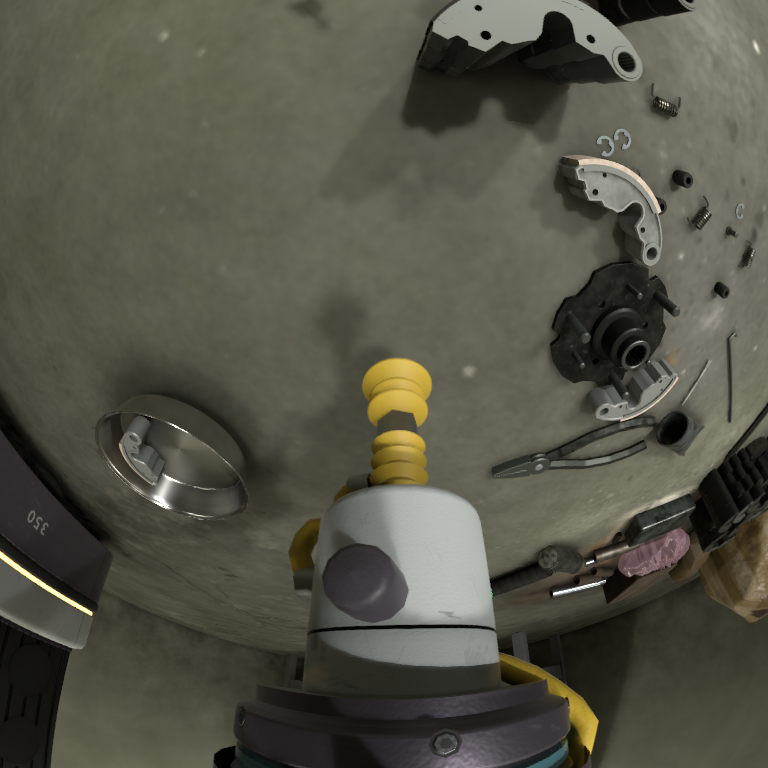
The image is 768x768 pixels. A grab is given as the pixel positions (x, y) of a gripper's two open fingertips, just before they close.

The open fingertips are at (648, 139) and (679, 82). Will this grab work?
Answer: Yes

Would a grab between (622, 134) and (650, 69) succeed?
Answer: No

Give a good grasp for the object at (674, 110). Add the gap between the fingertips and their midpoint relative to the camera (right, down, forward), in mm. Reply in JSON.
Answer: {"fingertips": [[647, 122], [669, 85]], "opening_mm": 33, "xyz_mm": [152, -155, 103]}

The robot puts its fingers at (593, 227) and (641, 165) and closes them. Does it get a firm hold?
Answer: Yes

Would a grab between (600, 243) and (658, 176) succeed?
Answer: Yes

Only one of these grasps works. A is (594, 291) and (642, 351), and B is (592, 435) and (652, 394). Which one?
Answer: A

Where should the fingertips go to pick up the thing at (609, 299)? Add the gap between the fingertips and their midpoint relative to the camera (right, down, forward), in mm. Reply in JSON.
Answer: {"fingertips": [[580, 410], [628, 374]], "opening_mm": 48, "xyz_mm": [170, 7, 232]}

